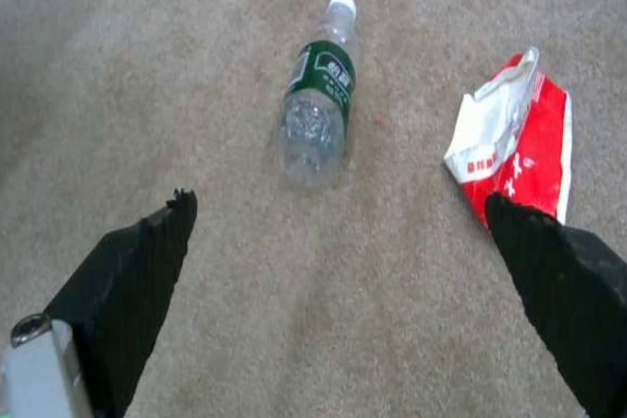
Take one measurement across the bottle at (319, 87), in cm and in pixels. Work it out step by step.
Physical size ≈ 5.6 cm
Edges: (288, 84), (352, 92)
Size in the image = √((352 - 288)² + (92 - 84)²) = 64 px
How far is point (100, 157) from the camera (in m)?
0.34
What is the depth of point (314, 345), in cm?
26.3
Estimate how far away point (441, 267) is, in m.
0.28
